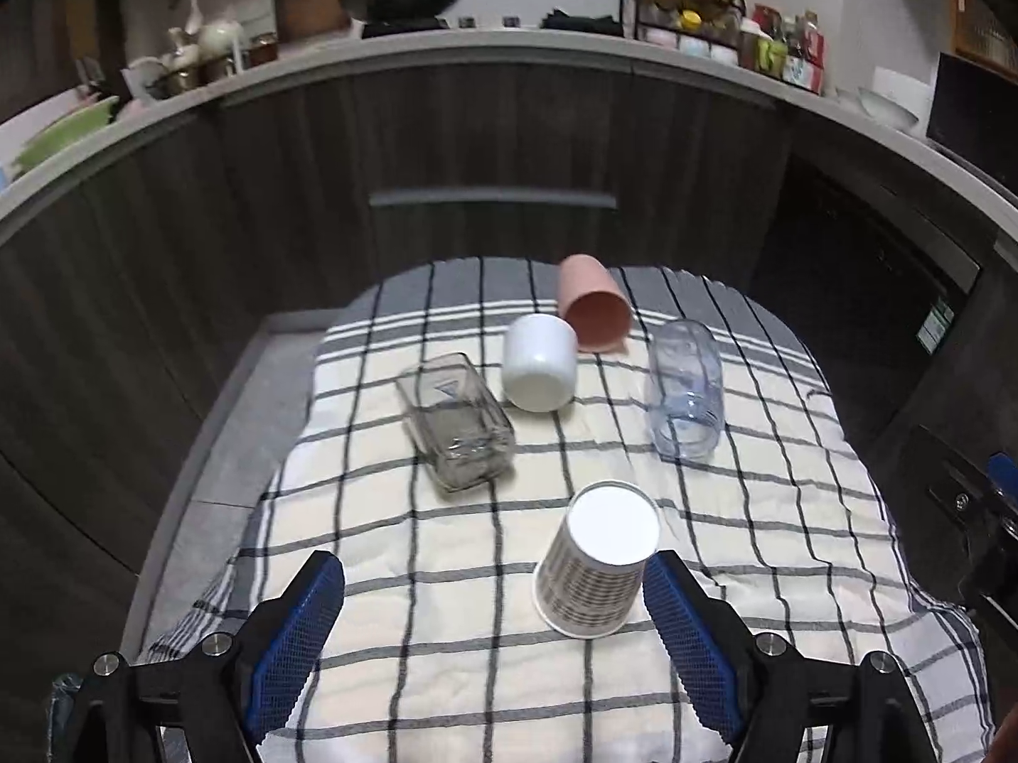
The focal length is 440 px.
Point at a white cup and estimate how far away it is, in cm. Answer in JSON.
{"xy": [539, 347], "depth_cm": 34.8}
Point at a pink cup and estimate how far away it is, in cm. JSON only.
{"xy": [591, 302], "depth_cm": 41.4}
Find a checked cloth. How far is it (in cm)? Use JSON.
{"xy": [448, 725], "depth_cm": 22.1}
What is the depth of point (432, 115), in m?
0.747
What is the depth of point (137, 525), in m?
0.652
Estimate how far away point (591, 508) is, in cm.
21.3
